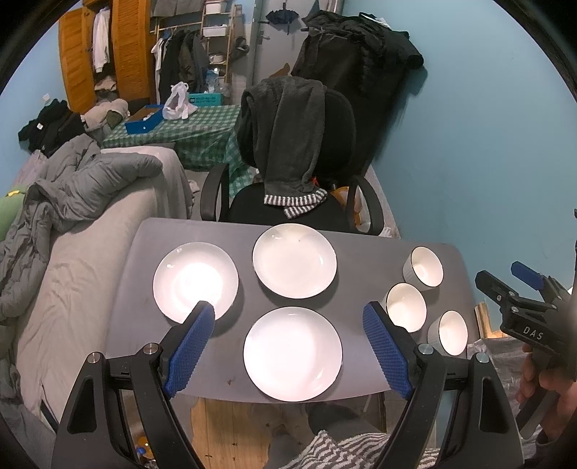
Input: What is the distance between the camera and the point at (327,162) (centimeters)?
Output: 77.2 centimetres
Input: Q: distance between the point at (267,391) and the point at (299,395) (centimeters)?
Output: 5.1 centimetres
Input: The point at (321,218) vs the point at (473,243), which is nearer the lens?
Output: the point at (473,243)
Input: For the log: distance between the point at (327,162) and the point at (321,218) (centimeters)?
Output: 20.6 centimetres
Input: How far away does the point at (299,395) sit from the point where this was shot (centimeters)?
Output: 28.6 centimetres
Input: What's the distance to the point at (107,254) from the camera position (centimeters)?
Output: 58.3 centimetres
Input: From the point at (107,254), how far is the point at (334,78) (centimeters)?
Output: 106.3 centimetres
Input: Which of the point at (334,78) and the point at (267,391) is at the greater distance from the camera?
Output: the point at (334,78)
